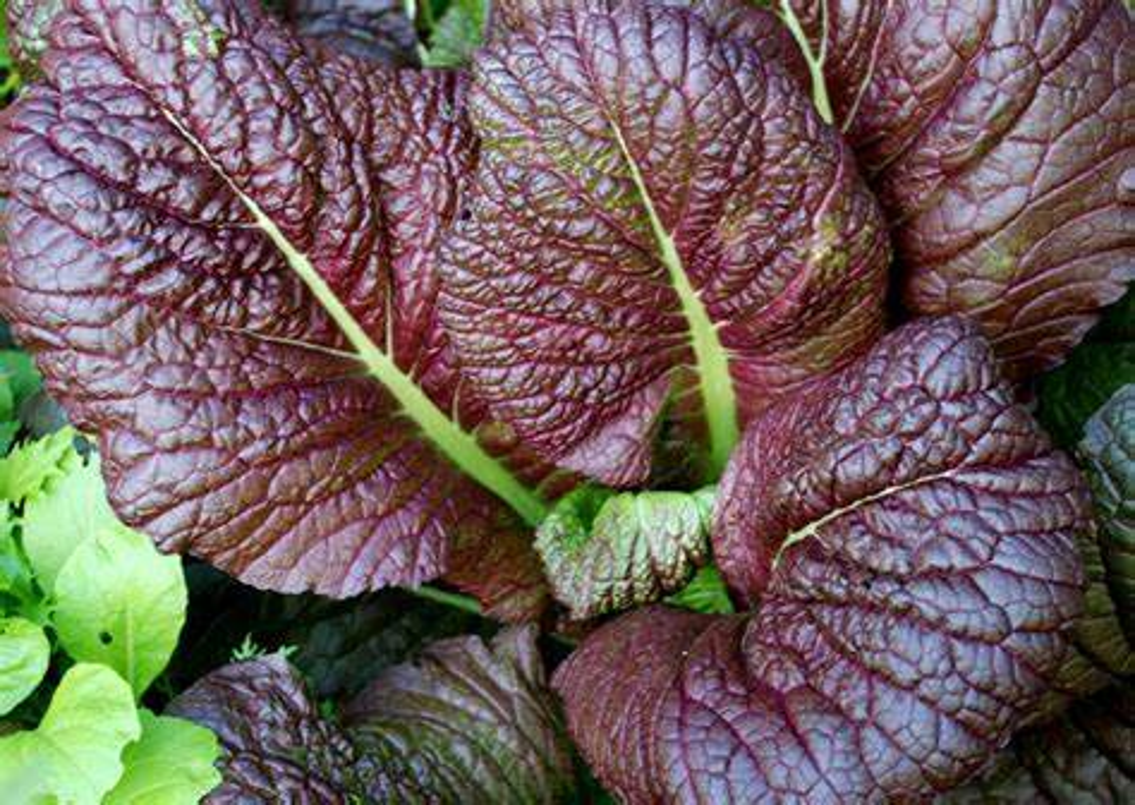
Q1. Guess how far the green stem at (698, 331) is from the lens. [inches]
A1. approximately 28.9 in

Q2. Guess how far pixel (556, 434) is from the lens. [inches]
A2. approximately 29.1 in

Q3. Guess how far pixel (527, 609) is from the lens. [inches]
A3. approximately 31.4 in

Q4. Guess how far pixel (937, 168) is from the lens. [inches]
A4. approximately 28.3 in

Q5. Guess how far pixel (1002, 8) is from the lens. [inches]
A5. approximately 27.2 in

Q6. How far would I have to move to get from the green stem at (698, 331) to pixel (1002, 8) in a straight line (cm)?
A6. approximately 14.8 cm

